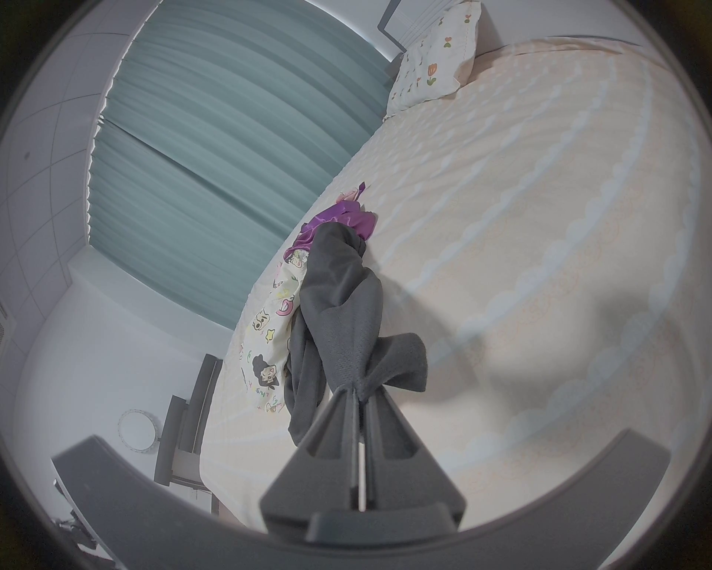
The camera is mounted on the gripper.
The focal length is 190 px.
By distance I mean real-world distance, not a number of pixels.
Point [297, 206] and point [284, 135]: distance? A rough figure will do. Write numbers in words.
Fifty-six centimetres

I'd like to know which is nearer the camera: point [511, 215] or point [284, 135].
Point [511, 215]

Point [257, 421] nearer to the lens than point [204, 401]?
Yep

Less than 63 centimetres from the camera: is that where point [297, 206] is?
Nope

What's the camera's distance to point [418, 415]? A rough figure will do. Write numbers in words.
Thirteen centimetres

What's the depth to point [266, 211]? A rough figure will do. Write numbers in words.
One hundred forty-six centimetres

